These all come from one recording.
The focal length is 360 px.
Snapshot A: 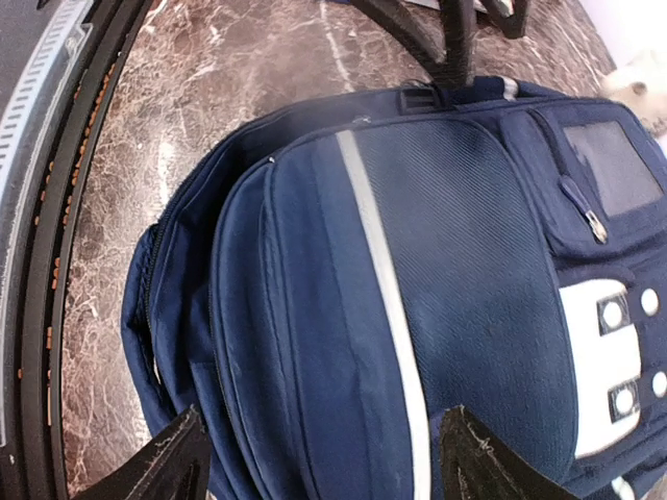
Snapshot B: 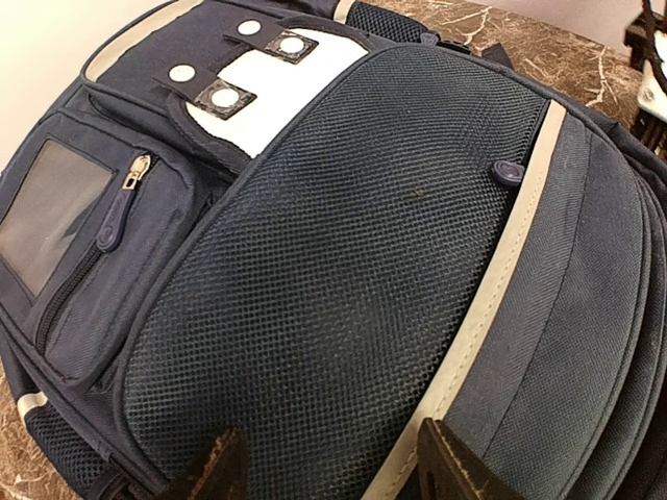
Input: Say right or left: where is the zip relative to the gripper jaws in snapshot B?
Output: Left.
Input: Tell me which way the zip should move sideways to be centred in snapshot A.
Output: Left.
